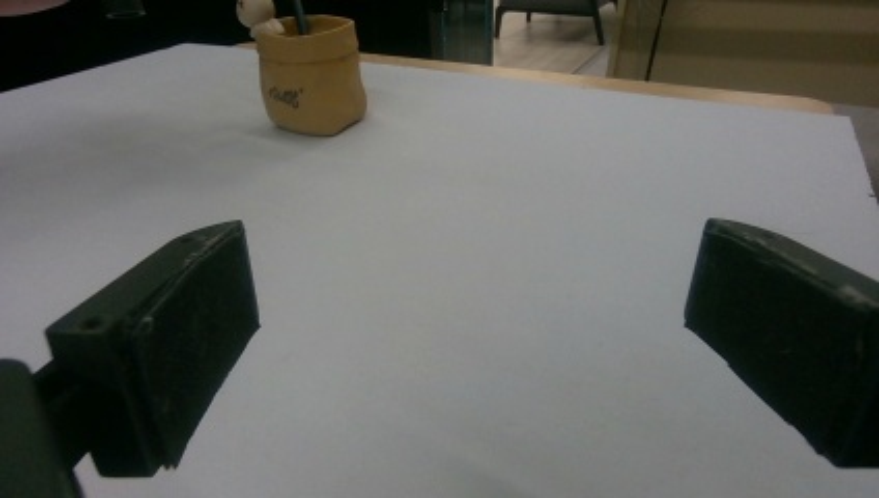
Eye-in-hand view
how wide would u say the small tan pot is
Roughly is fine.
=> 0.08 m.
